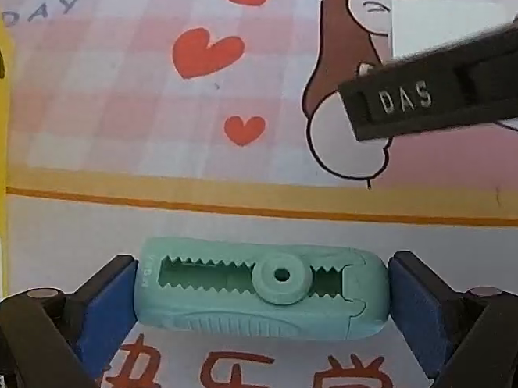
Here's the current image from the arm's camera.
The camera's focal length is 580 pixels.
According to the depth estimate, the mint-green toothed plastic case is 0.126 m from the camera.
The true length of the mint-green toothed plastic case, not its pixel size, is 0.059 m.
